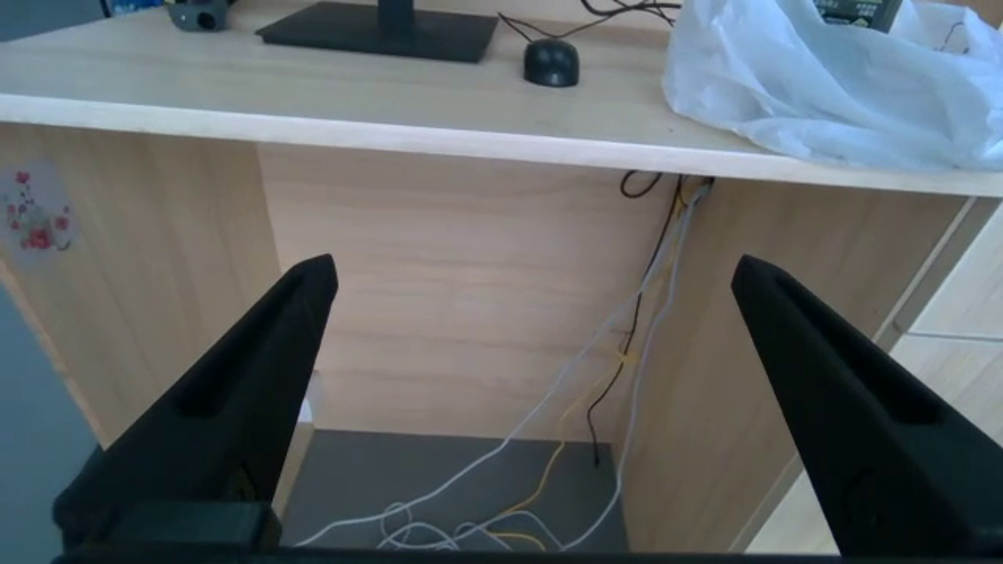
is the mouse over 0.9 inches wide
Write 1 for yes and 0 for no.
1
